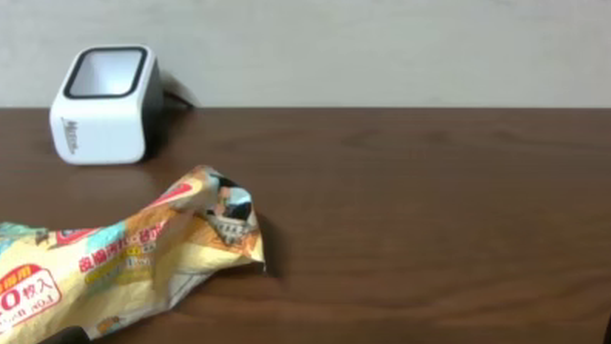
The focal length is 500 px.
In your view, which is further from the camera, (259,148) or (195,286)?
(259,148)

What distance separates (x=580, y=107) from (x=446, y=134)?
197mm

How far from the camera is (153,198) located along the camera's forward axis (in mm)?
459

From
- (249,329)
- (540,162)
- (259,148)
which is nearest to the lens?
(249,329)

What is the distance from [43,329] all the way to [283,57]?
421 mm

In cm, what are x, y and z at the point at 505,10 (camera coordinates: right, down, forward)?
(22.6, -18.3, 55.4)

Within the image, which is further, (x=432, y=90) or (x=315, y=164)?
(x=432, y=90)

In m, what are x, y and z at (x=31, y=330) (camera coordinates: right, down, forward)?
(-0.134, 0.078, 0.252)

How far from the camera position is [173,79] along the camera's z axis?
0.627 metres

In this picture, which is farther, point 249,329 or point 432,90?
point 432,90

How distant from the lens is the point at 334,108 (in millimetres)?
619

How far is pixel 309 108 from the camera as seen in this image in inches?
24.49

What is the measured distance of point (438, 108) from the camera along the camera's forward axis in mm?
607

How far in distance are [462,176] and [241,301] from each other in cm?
24.4

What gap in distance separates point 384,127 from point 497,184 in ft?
0.517

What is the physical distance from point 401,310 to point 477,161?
0.225m

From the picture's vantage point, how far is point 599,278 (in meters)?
0.339

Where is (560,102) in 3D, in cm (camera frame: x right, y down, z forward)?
(31.6, -8.6, 59.9)

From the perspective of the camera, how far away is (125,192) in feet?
1.541

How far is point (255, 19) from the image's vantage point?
58.3 centimetres

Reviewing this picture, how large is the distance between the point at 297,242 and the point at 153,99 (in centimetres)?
25.7

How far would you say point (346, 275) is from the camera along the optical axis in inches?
14.06

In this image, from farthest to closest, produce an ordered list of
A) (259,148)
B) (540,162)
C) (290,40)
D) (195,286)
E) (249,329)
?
(290,40), (259,148), (540,162), (195,286), (249,329)
